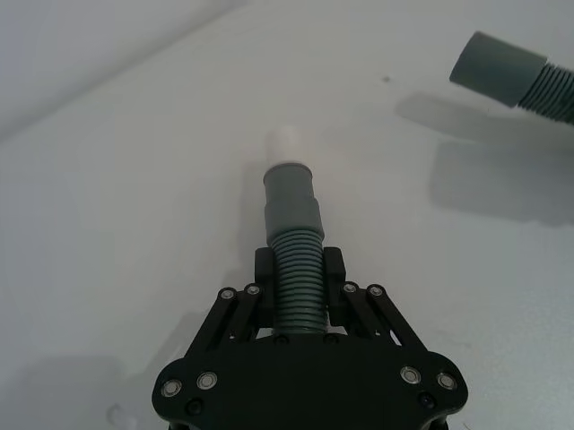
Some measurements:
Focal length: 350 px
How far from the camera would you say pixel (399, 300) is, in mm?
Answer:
156
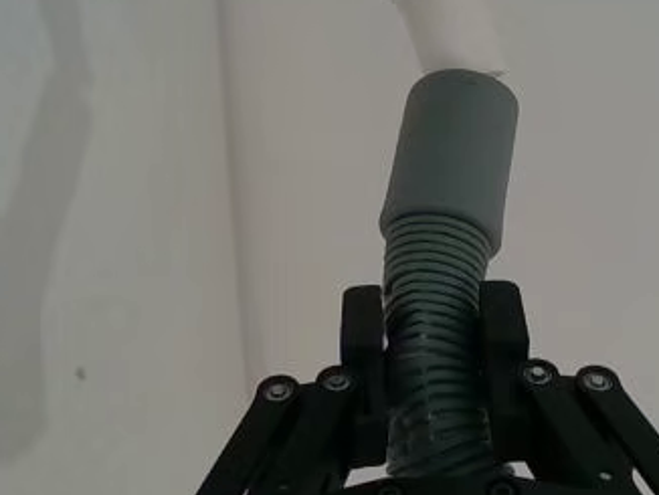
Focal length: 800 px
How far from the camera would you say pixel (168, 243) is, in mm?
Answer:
292
